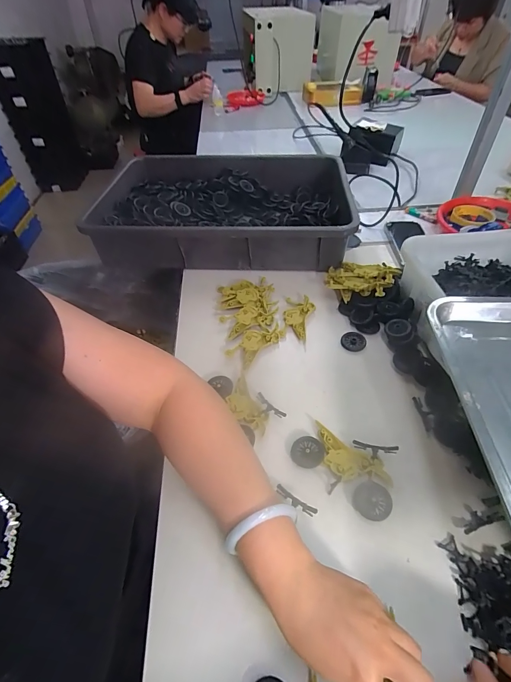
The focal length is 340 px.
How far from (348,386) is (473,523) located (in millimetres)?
200

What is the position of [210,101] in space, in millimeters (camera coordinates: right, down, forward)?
(-198, -1052, 1475)

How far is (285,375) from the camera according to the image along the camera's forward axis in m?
0.48

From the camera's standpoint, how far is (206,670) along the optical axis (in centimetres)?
29.1

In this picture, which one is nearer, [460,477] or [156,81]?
[460,477]

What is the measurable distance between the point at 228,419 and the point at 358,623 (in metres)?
0.19

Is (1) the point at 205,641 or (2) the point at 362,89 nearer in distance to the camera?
(1) the point at 205,641

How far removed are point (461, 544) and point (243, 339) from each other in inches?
14.03

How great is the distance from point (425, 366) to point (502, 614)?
0.28 metres

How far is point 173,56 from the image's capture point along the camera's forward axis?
5.019 ft

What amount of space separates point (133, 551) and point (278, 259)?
49.9 centimetres

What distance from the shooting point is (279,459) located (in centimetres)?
40.5

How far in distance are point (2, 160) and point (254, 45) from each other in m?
1.44

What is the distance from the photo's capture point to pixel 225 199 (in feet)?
2.59

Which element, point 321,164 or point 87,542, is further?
point 321,164

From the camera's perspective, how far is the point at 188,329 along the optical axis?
0.55 metres

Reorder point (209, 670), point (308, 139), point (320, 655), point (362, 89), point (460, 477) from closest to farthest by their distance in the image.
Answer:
point (320, 655) < point (209, 670) < point (460, 477) < point (308, 139) < point (362, 89)

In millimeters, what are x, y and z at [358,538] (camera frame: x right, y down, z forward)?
(104, 200, 342)

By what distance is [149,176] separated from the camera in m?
0.80

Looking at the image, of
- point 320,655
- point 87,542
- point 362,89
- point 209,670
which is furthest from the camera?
point 362,89

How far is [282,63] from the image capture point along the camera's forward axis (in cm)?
165.2

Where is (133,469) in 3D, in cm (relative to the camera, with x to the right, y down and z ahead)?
(-14.1, 14.8, 38.8)

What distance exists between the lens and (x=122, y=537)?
35.6 centimetres
